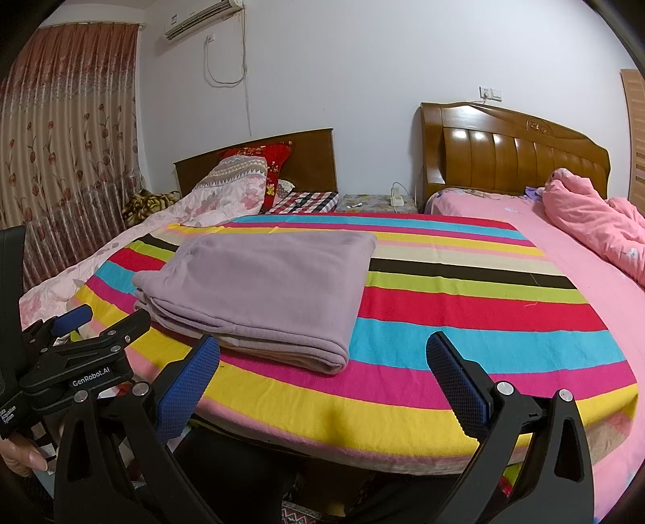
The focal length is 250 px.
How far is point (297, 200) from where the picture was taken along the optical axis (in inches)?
61.64

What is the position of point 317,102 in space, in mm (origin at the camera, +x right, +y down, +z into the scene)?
(-48, -1140, 1446)

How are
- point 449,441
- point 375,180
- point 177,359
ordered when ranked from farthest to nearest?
point 375,180, point 177,359, point 449,441

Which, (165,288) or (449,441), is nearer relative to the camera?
(449,441)

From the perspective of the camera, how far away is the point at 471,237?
1.547ft

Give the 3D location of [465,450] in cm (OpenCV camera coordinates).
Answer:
(10.6, 13.8, 12.9)

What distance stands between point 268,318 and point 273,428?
10.1 cm

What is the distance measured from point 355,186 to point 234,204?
0.868 metres

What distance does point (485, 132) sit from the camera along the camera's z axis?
1174 mm

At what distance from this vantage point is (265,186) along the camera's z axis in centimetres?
145.3

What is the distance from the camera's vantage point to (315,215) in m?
0.674

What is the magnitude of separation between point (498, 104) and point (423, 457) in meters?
1.962

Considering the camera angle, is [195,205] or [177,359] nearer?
[177,359]

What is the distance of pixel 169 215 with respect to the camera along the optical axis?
134.9 cm

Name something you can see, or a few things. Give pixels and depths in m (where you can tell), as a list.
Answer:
- striped blanket (484, 323): 0.248 m
- curtain (61, 161)
- small bedside table (375, 202): 1.497 m
- pink duvet (597, 230)

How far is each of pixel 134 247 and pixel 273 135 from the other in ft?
4.641

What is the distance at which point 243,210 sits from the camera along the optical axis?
119.8cm

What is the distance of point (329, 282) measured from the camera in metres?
0.274
